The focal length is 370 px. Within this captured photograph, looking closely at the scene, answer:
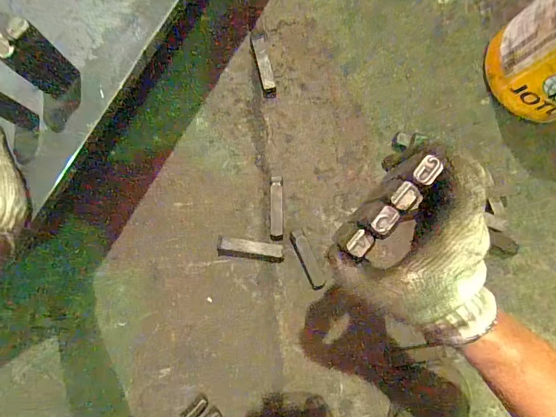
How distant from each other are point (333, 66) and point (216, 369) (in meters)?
0.482

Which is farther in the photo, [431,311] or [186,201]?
[186,201]

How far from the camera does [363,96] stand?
57.2 centimetres

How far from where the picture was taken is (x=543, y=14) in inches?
18.36

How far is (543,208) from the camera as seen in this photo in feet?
1.883

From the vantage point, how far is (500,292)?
0.572 meters

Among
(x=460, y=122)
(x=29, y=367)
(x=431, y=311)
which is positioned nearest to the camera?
(x=431, y=311)

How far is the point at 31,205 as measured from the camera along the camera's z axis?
0.369 metres

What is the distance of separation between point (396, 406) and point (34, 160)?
0.548 metres

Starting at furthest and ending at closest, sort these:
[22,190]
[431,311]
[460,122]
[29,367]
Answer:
[460,122], [29,367], [22,190], [431,311]

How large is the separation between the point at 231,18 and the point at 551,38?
1.399ft

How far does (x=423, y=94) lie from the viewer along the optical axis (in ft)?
1.895

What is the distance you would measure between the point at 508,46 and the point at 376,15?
0.196 meters

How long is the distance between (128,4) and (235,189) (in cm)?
26.0

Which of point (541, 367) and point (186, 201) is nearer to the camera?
point (541, 367)

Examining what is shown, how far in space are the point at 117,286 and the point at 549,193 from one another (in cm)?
66.4

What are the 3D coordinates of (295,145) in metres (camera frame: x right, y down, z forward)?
(0.026, -0.095, 0.558)

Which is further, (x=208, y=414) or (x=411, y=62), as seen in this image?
(x=411, y=62)

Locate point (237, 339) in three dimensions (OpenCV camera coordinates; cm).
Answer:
(-5.7, 18.7, 52.6)

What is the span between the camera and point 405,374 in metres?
0.526

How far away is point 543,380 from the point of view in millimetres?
275

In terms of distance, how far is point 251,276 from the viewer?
536mm

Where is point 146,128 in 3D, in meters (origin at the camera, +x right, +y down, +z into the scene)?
(-0.187, -0.113, 0.525)
